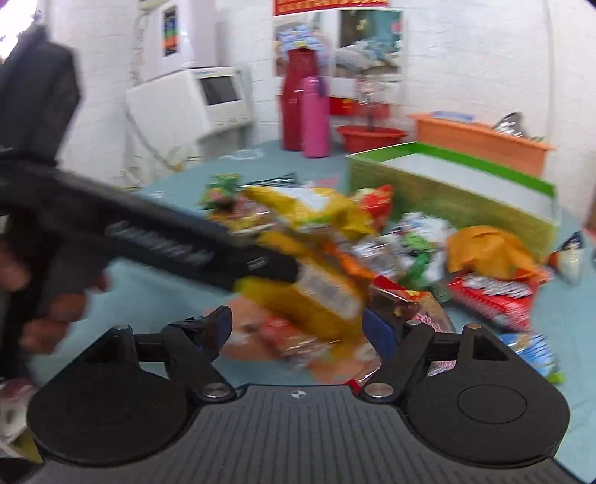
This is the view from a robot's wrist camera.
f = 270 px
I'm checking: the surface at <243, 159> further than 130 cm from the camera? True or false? False
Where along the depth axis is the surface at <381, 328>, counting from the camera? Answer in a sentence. The surface at <381, 328> lies at roughly 10.5 cm from the camera.
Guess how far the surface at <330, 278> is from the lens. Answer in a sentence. The z-distance from the camera to the surface at <330, 278> is 17.3 cm.
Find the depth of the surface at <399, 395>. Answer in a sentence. The z-distance from the camera to the surface at <399, 395> is 5.4 cm.
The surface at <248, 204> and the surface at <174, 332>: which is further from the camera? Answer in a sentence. Between the surface at <248, 204> and the surface at <174, 332>, the more distant from the lens is the surface at <248, 204>.
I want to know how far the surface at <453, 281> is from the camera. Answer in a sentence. The distance from the camera to the surface at <453, 281> is 19.7 cm.
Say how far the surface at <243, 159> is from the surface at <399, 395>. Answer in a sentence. Between the surface at <243, 159> and the surface at <399, 395>, the distance is 66.5 cm.
